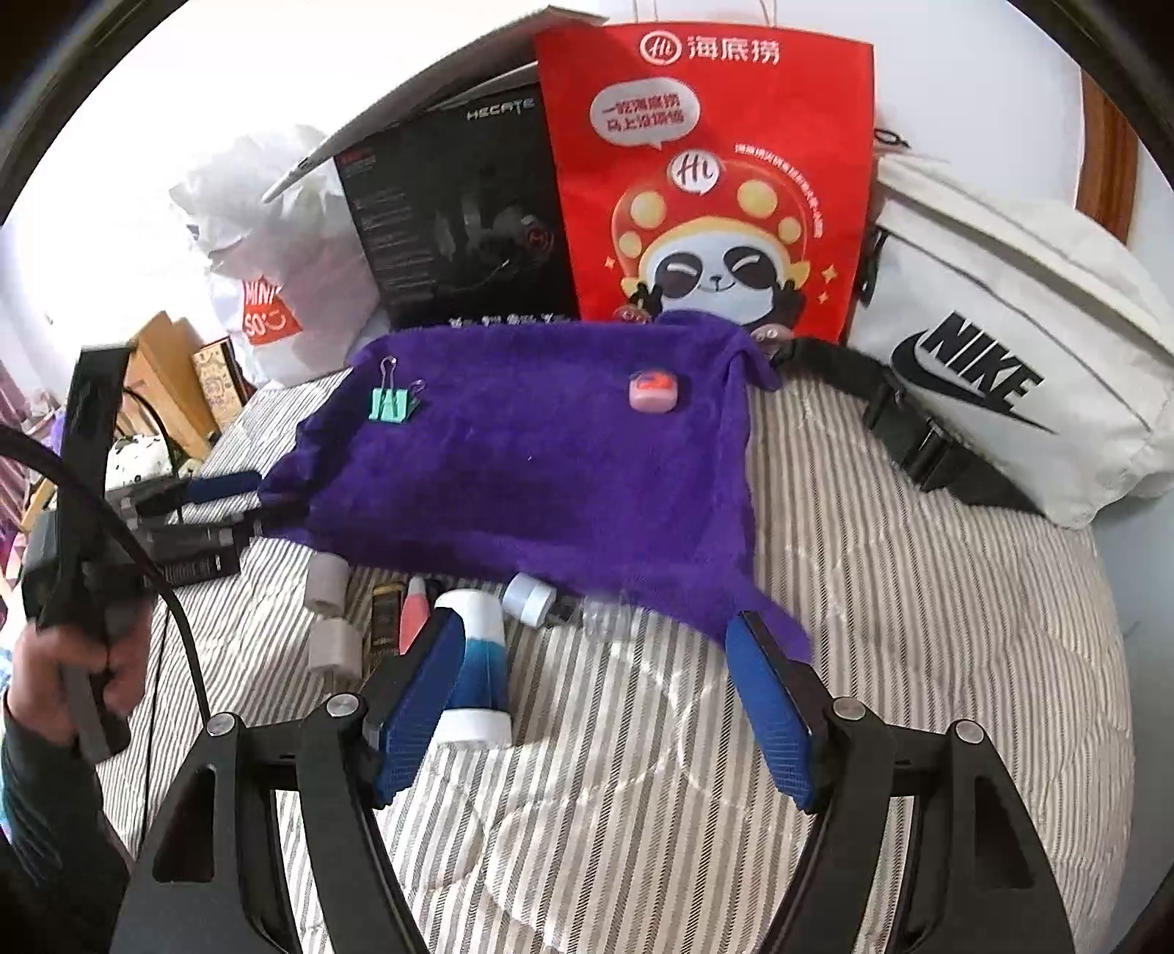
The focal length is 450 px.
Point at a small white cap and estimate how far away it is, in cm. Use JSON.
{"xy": [527, 597], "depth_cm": 21.9}
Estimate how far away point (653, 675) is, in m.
0.21
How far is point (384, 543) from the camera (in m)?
0.24
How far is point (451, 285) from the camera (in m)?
0.38
